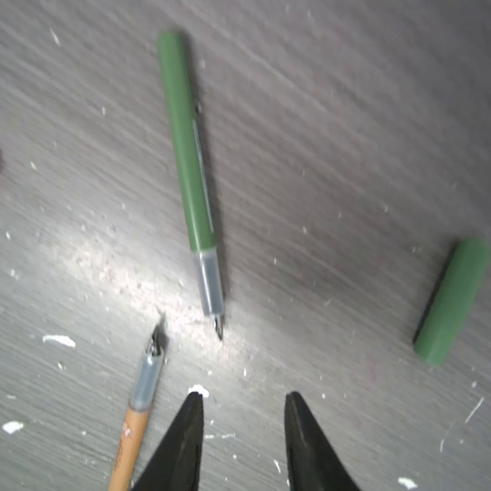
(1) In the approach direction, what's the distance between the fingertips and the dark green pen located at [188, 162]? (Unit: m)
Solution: 0.057m.
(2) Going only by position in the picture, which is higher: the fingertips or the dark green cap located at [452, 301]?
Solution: The dark green cap located at [452, 301].
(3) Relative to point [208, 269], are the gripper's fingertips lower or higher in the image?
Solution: Lower.
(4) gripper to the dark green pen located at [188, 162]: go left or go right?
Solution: Left.
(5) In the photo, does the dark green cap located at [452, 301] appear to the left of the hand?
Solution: No.
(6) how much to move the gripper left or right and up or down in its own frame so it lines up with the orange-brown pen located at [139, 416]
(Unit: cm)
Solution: 5.2cm left, 4.6cm down.
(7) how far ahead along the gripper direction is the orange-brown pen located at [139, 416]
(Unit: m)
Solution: 0.027m.
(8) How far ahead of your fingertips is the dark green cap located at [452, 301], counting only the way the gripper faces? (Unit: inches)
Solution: 1.6in.
